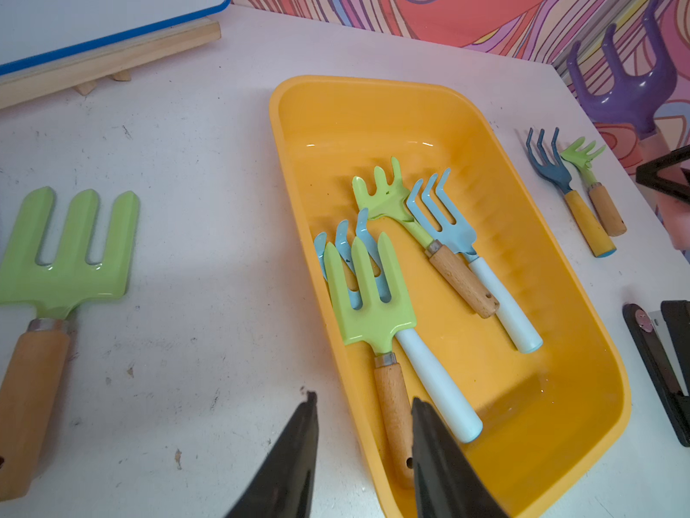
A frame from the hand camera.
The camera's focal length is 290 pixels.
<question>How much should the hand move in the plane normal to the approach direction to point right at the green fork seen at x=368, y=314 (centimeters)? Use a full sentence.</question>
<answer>The sideways and vertical offset from the gripper's axis to the green fork seen at x=368, y=314 is 0.6 cm right and 6.7 cm down.</answer>
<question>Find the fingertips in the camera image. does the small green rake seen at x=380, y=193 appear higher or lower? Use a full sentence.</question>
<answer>In the camera image, the small green rake seen at x=380, y=193 appears higher than the fingertips.</answer>
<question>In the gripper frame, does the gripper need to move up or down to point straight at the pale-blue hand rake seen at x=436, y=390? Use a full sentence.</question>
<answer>In the end effector's frame, the vertical direction toward the pale-blue hand rake seen at x=436, y=390 is down.</answer>
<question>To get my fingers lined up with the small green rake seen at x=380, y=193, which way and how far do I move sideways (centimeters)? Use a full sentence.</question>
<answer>Laterally, the small green rake seen at x=380, y=193 lies away from the gripper tips by 2.0 cm right.</answer>
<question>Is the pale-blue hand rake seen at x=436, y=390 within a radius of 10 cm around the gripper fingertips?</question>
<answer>no</answer>
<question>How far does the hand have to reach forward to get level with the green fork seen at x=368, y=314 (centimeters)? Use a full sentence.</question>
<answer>Along where the gripper points, the separation between its tips and the green fork seen at x=368, y=314 is 13.8 cm.</answer>
